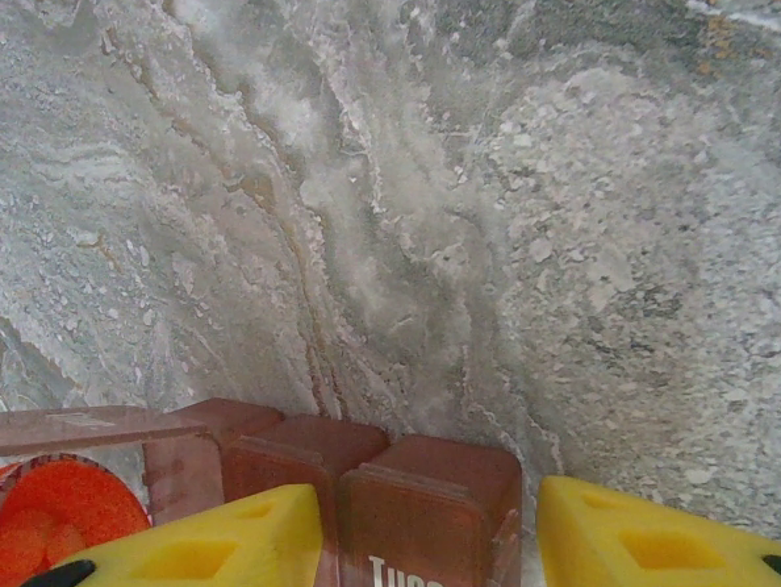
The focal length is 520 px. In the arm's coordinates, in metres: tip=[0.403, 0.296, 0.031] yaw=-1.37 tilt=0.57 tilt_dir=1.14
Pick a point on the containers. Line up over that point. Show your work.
Containers: at (447, 474)
Spot straight below the gripper: (428, 504)
Offset right in the picture ≈ 0.006 m
Offset up in the picture ≈ 0.008 m
Picture right, in the arm's axes = (cos(yaw), sin(yaw)) = (cos(-1.37), sin(-1.37)) = (0.199, -0.980)
Picture up, in the arm's axes = (-sin(yaw), cos(yaw)) = (0.980, 0.199)
Move = offset right · picture right + offset up · picture up = 0.006 · (0.199, -0.980) + 0.008 · (0.980, 0.199) = (0.009, -0.004) m
Goal = tip + move = (0.403, 0.296) + (0.009, -0.004) = (0.412, 0.292) m
Distance to move = √(0.009² + (-0.004)²) = 0.010 m
Lined up already (within 0.02 m)? 0.010 < 0.02, so yes
